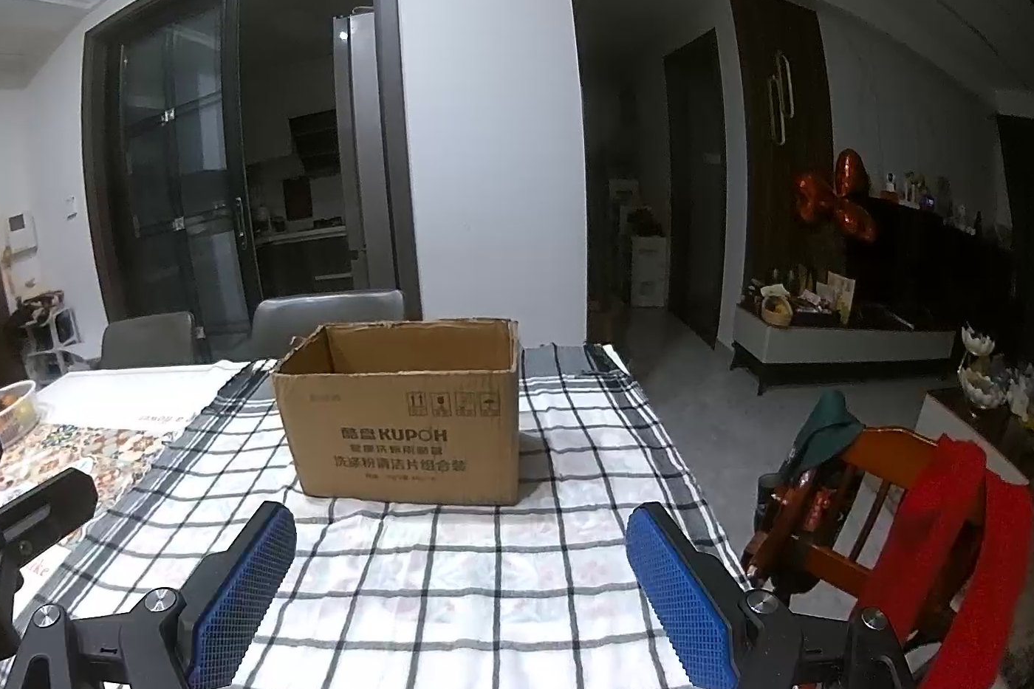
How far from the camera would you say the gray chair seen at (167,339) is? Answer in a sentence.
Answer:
Seen from the camera, the gray chair seen at (167,339) lies at a depth of 942 millimetres.
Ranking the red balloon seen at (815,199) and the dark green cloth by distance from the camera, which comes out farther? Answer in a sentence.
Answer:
Between the dark green cloth and the red balloon seen at (815,199), the one that lies farther from the camera is the red balloon.
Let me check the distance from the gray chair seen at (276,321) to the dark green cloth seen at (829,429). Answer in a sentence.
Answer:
The direct distance between the gray chair seen at (276,321) and the dark green cloth seen at (829,429) works out to 1012 millimetres.
